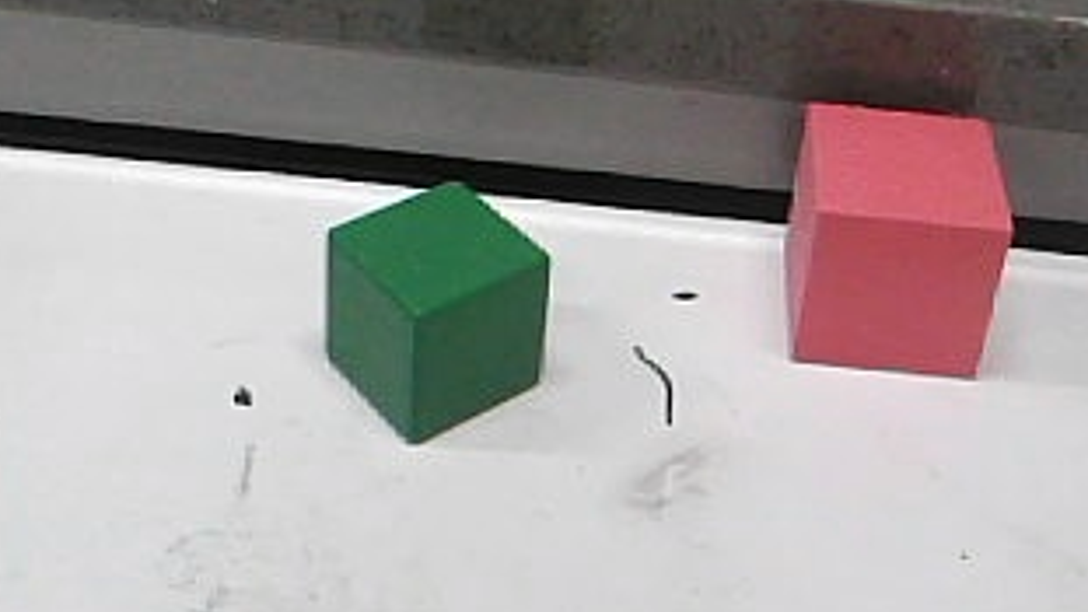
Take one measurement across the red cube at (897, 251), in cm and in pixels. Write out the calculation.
True size ≈ 8.2 cm
Opposite edges: (886, 369), (912, 112)
Size in the image = √((912 - 886)² + (369 - 112)²) = 258 px
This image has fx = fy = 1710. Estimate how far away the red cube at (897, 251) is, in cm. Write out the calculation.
Distance from the camera = focal length × true size / size in the image = 1710 × 8.2 / 258 = 54.3 cm
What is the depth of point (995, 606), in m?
0.465
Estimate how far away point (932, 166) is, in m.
0.534
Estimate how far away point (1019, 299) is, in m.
0.577
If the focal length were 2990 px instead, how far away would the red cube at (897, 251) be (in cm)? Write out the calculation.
Distance from the camera = focal length × true size / size in the image = 2990 × 8.2 / 258 = 95.0 cm
